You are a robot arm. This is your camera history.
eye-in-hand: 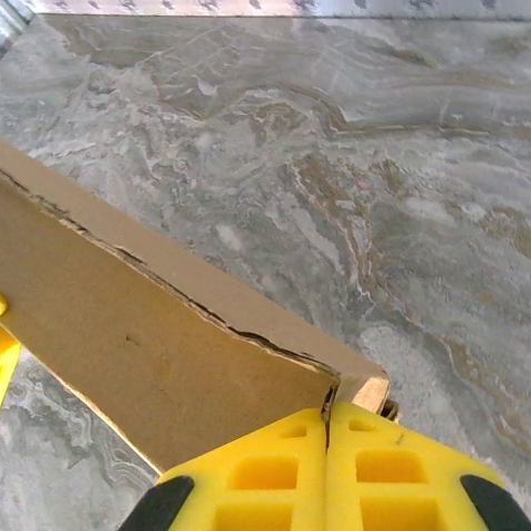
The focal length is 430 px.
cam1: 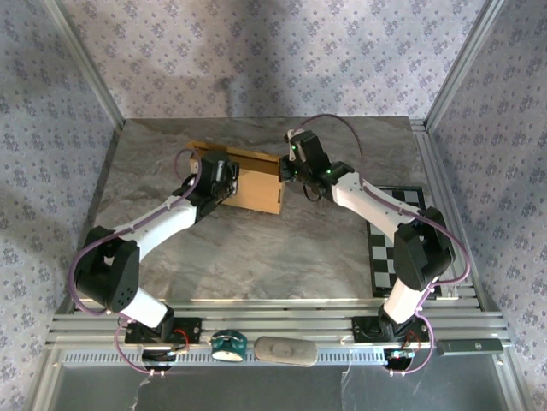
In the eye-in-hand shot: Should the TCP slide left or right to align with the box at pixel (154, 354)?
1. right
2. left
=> 2
